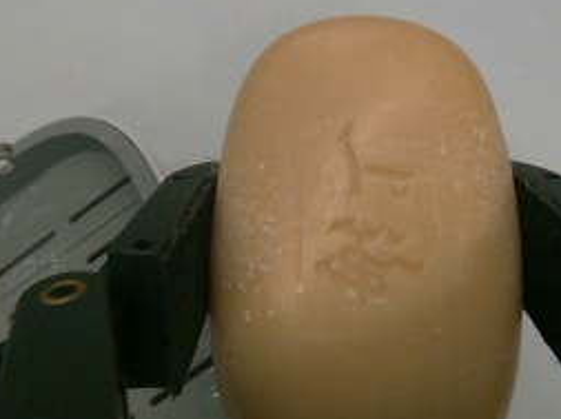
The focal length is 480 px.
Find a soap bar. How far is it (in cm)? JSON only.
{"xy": [364, 253], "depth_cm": 7.2}
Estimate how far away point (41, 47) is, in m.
0.24
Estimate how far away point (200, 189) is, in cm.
8.7
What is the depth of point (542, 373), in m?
0.17
